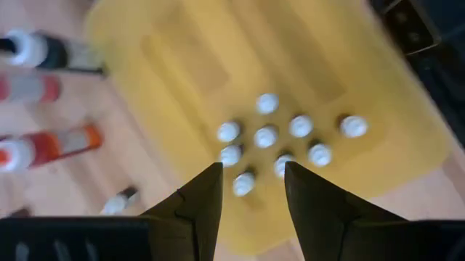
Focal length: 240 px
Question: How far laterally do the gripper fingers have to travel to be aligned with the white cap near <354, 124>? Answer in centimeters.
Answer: 8.8 to the right

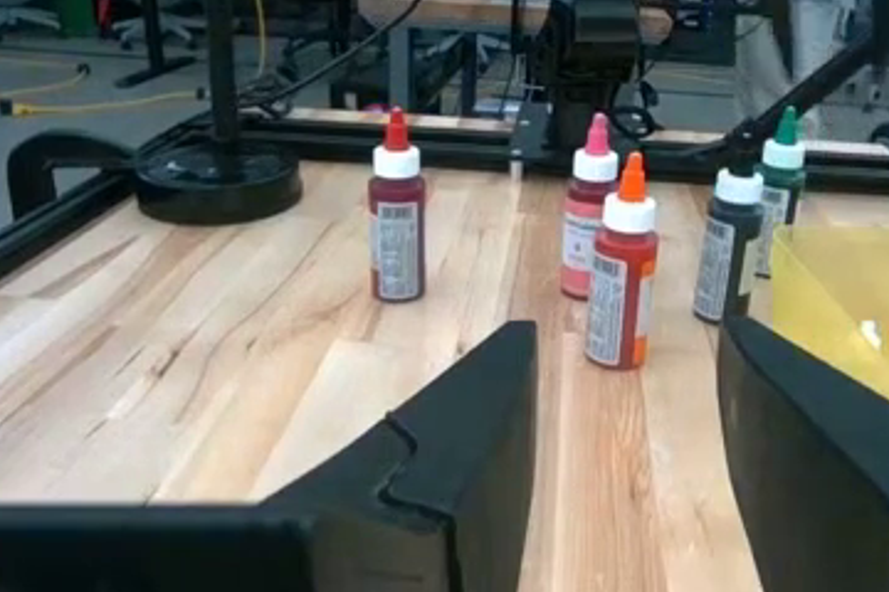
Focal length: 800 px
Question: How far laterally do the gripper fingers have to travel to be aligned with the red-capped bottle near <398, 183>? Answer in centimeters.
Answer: 10.9 to the left

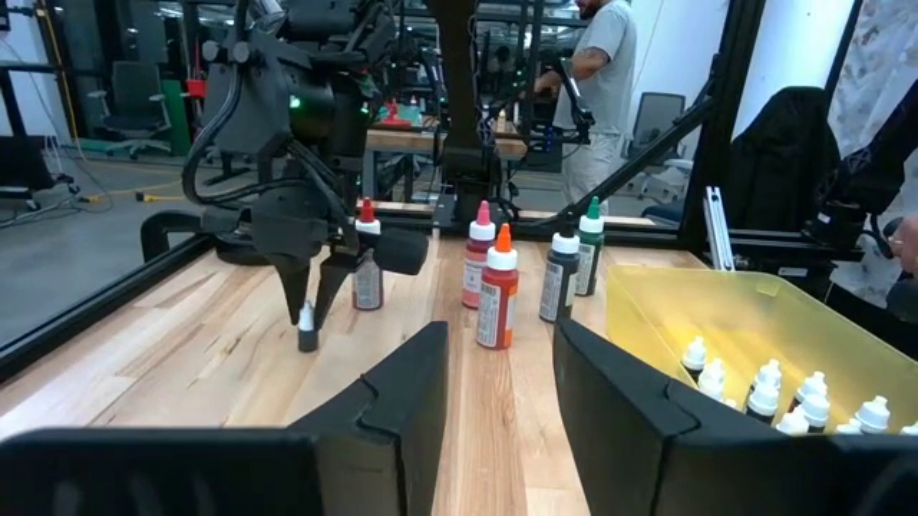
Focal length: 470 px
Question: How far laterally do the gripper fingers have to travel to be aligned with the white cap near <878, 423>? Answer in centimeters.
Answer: 25.8 to the right

